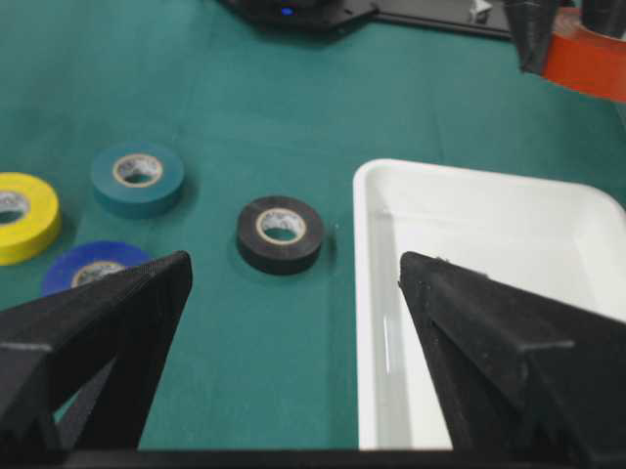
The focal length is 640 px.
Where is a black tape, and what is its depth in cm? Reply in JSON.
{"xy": [279, 258], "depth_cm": 45.0}
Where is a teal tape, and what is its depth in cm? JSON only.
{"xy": [138, 178], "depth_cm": 50.2}
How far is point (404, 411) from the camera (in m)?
0.401
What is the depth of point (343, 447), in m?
0.380
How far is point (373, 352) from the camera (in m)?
0.377
